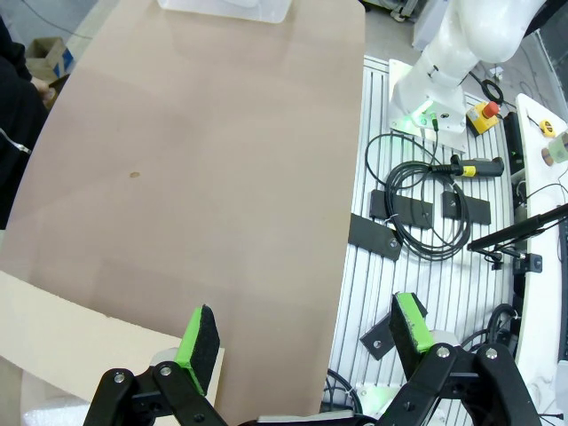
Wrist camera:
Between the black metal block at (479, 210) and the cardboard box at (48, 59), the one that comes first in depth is the black metal block.
